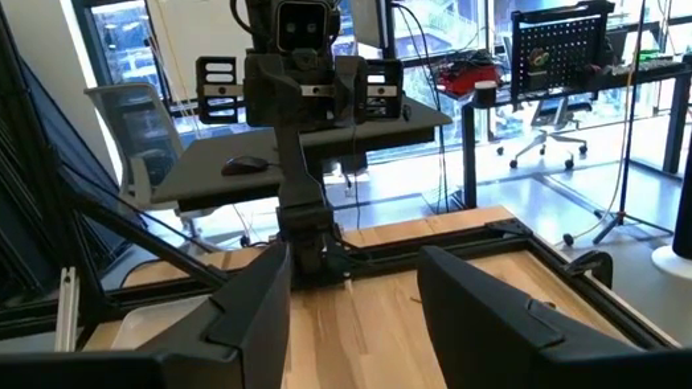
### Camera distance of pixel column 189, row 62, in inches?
119.0 inches

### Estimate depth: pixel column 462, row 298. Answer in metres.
0.082 metres

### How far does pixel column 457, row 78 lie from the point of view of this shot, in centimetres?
259.8 centimetres

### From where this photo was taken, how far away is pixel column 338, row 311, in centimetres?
64.4 centimetres

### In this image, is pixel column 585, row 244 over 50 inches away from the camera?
Yep

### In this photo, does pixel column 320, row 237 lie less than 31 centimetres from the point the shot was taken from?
Nope

